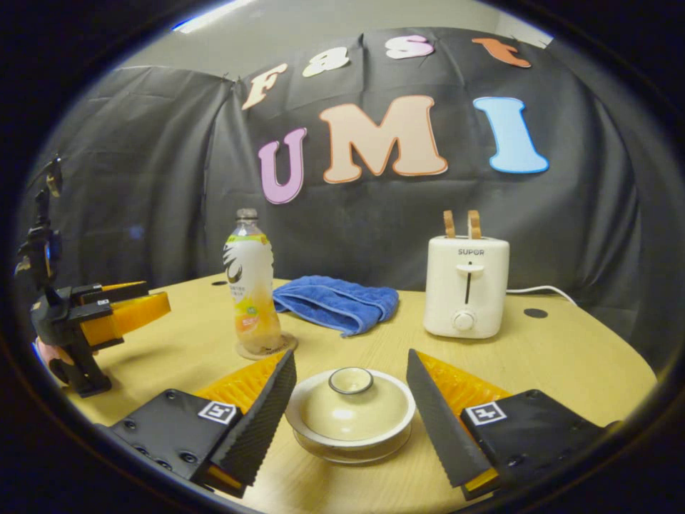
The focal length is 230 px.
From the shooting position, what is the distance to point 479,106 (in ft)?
1.614

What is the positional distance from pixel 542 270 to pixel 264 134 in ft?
4.135

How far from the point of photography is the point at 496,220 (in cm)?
54.5

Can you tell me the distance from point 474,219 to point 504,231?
0.823ft

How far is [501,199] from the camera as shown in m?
0.528

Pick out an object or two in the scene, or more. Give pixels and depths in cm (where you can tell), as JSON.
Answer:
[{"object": "teacup", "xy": [350, 428], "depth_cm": 11.1}, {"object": "water bottle", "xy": [251, 285]}]

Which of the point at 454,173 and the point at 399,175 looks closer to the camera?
the point at 454,173

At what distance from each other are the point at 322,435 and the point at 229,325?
39.5 cm

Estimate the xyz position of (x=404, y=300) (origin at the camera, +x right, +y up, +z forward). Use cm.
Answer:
(16.6, -13.2, 59.2)

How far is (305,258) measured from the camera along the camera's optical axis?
2.853 feet

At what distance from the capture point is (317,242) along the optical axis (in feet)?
2.738

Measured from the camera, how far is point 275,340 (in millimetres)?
320

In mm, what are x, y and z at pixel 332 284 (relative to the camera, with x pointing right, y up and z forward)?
(-26, -76, 556)

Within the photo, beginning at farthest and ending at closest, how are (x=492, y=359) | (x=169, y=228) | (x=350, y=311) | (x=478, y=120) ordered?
(x=169, y=228)
(x=478, y=120)
(x=350, y=311)
(x=492, y=359)

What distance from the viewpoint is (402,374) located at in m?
0.261

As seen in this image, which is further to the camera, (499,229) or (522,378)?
(499,229)

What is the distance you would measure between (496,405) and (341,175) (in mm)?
790

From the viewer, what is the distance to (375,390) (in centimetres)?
14.1
